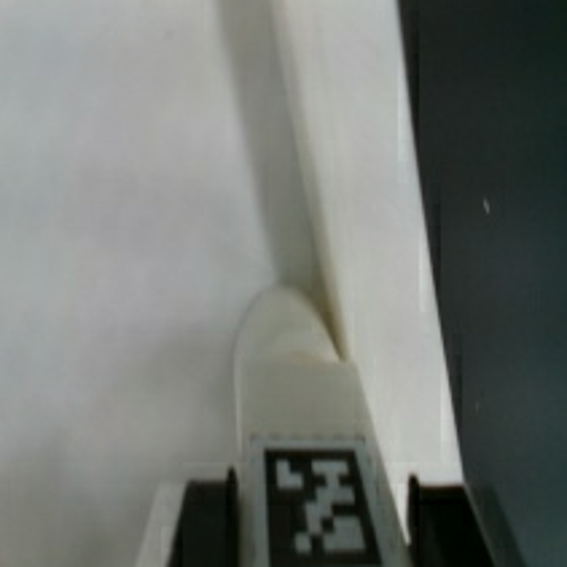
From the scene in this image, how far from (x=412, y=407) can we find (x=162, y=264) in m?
0.080

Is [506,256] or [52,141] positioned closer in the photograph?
[52,141]

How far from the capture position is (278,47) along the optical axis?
0.419 ft

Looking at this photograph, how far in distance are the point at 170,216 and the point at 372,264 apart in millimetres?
62

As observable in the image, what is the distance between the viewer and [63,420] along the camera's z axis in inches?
5.42

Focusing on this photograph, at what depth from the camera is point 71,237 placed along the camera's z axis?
129mm

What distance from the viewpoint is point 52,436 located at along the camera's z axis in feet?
0.453

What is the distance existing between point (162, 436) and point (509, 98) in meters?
0.135

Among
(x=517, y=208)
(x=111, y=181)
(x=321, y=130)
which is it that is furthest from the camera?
(x=517, y=208)

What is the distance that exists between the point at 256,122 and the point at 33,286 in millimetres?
72

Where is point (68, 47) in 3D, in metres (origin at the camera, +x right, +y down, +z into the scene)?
(-0.060, -0.037, 0.120)

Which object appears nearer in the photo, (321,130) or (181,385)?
(321,130)

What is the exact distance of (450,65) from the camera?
14.0 cm

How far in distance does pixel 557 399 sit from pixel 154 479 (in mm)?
156

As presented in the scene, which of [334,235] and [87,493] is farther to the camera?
[87,493]

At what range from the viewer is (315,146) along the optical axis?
0.357 ft

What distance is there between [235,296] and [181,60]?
0.044m

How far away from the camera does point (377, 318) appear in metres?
0.117

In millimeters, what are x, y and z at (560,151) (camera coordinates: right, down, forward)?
(100, -27, 151)

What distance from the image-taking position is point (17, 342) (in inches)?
5.18

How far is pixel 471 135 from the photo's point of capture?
0.145 meters

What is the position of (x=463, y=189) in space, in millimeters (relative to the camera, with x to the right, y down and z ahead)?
(63, -19, 148)

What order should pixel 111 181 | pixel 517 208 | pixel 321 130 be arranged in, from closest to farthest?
pixel 321 130 < pixel 111 181 < pixel 517 208
